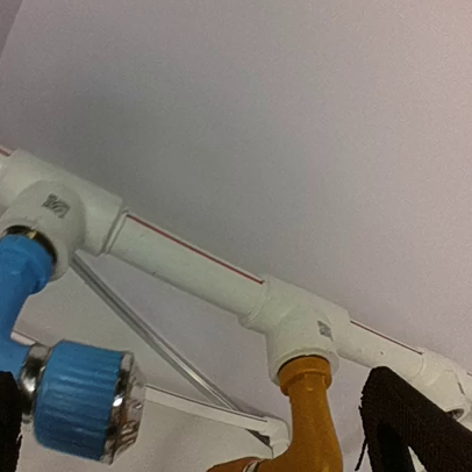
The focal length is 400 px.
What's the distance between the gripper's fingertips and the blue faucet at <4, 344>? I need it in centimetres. 6.9
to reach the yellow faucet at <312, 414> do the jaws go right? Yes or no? yes
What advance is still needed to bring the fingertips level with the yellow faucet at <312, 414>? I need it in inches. 1.3
